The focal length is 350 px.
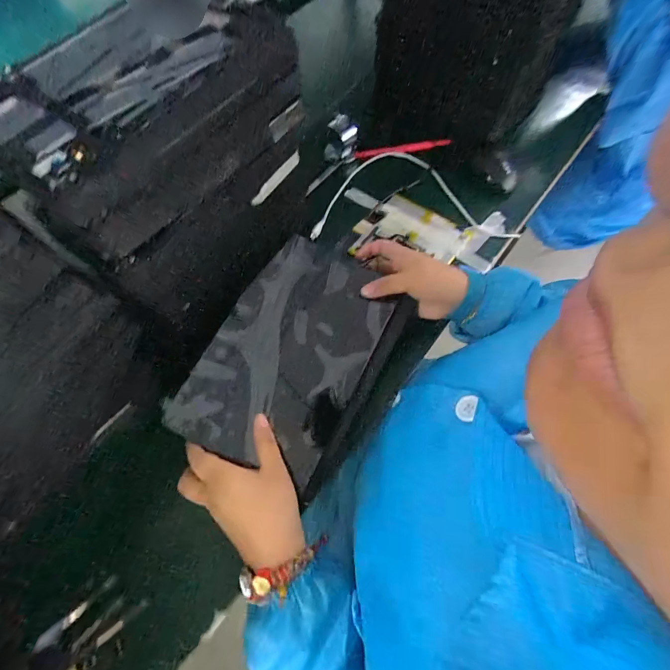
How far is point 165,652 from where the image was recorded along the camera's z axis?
308 mm

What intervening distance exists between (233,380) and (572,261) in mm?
1244

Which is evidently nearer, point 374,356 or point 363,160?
point 374,356

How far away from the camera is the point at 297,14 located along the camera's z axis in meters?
0.967

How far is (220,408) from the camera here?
0.344m

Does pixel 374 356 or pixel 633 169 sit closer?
pixel 374 356

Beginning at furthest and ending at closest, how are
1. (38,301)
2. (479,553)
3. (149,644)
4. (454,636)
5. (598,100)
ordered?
(598,100)
(149,644)
(38,301)
(479,553)
(454,636)

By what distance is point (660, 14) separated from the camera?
480 mm

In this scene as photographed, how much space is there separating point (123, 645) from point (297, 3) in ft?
4.608

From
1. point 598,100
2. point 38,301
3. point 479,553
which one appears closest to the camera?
point 479,553

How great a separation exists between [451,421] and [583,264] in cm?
121.1

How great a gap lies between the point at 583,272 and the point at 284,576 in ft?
4.328

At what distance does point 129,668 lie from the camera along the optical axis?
11.57 inches

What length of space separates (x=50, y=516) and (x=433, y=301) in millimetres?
394

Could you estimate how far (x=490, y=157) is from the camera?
617 millimetres

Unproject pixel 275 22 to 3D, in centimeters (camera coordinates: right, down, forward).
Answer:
(-17.5, -91.3, 103.1)

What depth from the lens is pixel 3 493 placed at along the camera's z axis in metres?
0.265

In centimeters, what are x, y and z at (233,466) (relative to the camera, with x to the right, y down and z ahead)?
(-9.0, 11.6, 31.0)

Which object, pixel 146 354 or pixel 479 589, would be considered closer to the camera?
pixel 479 589

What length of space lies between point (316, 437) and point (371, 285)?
0.166 m

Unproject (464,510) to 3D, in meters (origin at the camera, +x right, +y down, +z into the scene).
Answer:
(0.077, 0.105, 0.210)

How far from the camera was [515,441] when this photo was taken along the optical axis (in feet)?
0.712

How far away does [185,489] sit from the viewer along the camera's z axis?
313 millimetres
